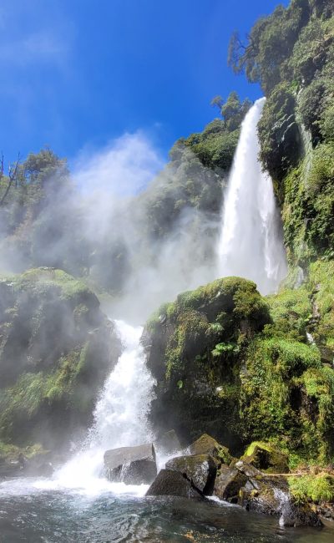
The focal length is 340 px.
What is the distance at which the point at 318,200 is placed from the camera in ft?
54.1

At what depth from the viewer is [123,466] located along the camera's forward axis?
10.9 m

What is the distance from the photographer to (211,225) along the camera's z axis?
3362 centimetres

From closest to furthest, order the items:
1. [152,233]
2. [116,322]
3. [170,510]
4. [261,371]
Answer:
[170,510] < [261,371] < [116,322] < [152,233]

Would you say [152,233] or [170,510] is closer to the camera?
[170,510]

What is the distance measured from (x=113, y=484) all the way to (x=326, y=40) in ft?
82.8

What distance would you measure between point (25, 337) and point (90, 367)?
4424 millimetres

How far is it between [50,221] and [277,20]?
2896cm

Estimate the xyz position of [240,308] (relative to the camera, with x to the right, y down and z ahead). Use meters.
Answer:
(2.83, 1.42, 13.10)

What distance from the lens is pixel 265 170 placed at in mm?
23031

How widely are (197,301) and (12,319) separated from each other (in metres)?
11.2

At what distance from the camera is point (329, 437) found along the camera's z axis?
9.86m

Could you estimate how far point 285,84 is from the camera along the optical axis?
22953mm

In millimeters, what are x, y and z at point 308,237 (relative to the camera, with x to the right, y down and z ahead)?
(6892, -1647, 16688)

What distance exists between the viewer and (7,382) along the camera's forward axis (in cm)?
1762

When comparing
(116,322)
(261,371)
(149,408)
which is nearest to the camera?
(261,371)

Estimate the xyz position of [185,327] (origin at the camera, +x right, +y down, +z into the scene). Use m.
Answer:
(0.76, 2.24, 13.82)

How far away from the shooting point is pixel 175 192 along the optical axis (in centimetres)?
3734

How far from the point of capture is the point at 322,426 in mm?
9914

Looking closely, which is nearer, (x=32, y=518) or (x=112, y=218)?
(x=32, y=518)

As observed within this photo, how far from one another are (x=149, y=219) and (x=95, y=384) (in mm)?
23434

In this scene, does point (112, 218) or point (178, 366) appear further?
point (112, 218)

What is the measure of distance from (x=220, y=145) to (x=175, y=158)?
6.77 meters
